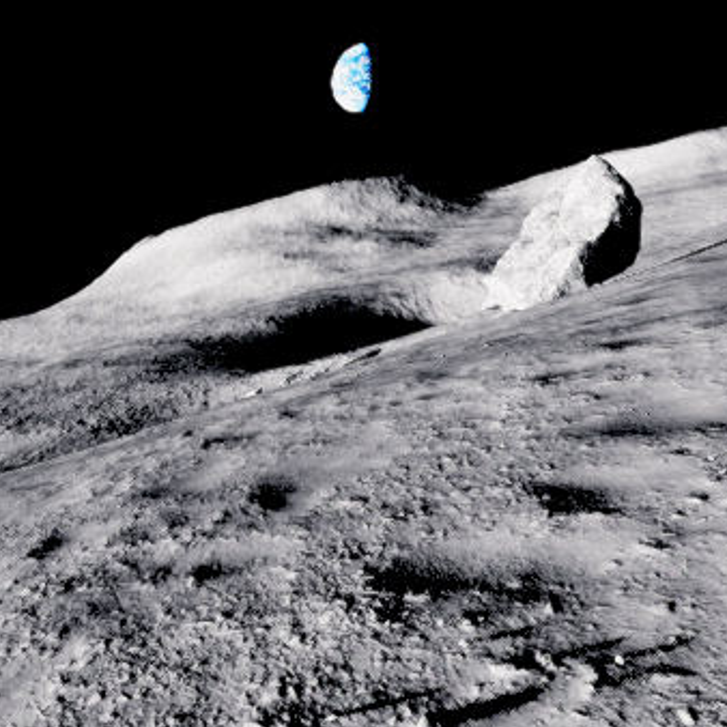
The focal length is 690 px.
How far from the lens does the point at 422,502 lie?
4.16m

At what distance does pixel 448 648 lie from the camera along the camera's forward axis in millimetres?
2468

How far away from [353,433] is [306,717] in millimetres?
4549

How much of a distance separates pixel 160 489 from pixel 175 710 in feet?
13.8

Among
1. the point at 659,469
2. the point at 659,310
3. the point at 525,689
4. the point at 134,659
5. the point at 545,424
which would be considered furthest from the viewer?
the point at 659,310

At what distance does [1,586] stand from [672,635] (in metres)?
4.31

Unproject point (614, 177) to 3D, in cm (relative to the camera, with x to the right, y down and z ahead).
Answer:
(1087, -799, 3192)

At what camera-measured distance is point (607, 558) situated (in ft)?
9.46

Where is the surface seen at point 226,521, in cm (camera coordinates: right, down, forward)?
(-99, 115, 479)

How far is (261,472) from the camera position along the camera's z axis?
20.0 ft

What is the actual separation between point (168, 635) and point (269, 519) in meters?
1.50

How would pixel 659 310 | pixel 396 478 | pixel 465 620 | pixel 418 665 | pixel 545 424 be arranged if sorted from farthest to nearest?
pixel 659 310 → pixel 545 424 → pixel 396 478 → pixel 465 620 → pixel 418 665

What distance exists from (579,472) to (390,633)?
1.80 meters

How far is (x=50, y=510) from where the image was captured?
6.78 metres

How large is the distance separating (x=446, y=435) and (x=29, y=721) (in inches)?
149

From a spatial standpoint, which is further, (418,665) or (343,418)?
(343,418)

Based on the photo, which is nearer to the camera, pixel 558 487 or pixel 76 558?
pixel 558 487

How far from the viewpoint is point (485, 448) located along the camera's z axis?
501cm

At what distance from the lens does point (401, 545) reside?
356 centimetres

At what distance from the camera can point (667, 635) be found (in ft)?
7.39

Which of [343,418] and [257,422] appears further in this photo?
[257,422]

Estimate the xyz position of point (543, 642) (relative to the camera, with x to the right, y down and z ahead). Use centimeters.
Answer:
(61, 97, 237)

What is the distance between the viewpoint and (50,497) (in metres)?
7.94
